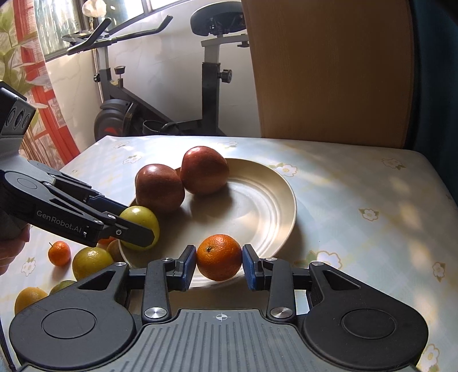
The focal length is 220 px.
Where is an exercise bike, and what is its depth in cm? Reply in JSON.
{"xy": [210, 90], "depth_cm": 71.8}
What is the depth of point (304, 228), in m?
0.212
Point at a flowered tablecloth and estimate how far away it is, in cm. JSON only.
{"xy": [357, 200], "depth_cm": 22.4}
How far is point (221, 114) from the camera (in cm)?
106.6
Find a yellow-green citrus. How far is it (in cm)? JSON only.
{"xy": [91, 261], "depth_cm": 17.7}
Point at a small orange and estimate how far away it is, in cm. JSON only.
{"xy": [219, 257], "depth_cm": 13.0}
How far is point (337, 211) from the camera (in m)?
0.218
